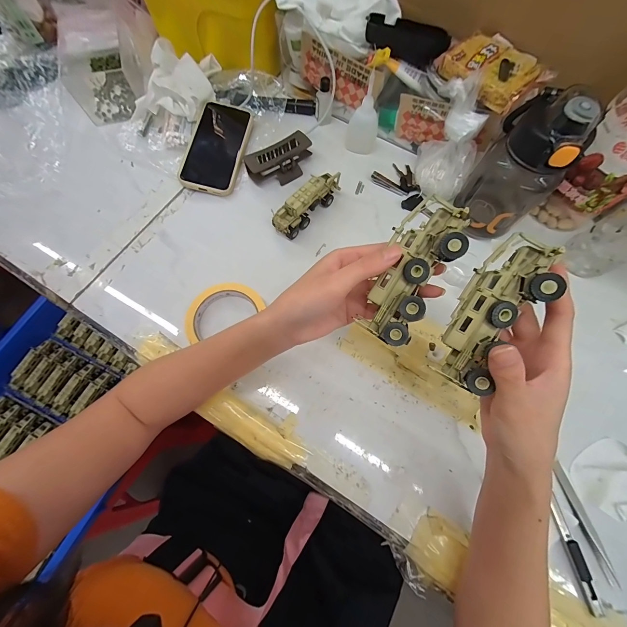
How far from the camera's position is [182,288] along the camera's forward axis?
0.392m

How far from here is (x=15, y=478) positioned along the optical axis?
19.4 centimetres

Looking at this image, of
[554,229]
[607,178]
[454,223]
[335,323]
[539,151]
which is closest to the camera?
[454,223]

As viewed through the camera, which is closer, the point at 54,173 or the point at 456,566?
the point at 456,566

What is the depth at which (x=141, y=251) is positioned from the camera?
0.399 m

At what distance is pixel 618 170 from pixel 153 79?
0.647 metres

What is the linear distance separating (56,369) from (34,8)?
2.159ft

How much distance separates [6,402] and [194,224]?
0.550 m

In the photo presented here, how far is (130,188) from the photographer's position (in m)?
0.425

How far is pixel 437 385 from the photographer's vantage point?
319 millimetres

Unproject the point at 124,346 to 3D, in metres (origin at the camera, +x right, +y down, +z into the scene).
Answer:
(-0.241, 0.042, 0.363)

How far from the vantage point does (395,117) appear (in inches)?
17.22

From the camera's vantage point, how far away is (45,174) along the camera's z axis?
1.405 ft

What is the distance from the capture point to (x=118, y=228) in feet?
1.324

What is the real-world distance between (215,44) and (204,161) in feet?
0.737

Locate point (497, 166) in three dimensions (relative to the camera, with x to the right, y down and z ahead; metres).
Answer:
(0.217, -0.174, 0.336)

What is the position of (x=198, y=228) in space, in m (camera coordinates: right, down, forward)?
(-0.165, -0.123, 0.409)

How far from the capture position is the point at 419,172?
0.418 m

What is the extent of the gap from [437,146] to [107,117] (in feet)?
1.765

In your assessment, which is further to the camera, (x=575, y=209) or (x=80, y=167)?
(x=80, y=167)

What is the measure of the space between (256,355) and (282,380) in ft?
0.324

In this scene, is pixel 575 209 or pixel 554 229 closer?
pixel 575 209

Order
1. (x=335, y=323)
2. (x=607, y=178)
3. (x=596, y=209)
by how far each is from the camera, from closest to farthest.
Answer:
1. (x=335, y=323)
2. (x=607, y=178)
3. (x=596, y=209)
